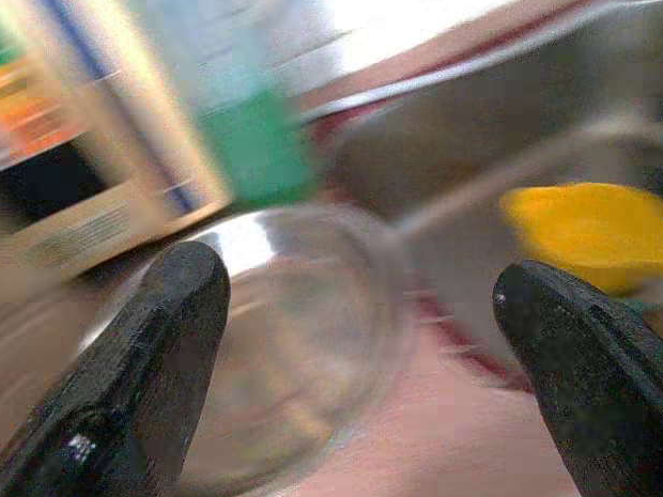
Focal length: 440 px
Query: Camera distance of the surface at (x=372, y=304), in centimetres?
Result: approximately 22.0 centimetres
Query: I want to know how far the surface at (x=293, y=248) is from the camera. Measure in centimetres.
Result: approximately 24.4 centimetres
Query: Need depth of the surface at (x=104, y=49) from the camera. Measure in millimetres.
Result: approximately 215 millimetres
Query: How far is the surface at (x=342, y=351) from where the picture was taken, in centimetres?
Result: approximately 20.6 centimetres
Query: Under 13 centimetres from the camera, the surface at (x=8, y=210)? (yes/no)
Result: no
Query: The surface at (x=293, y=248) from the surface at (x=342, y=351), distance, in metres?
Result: approximately 0.068 metres
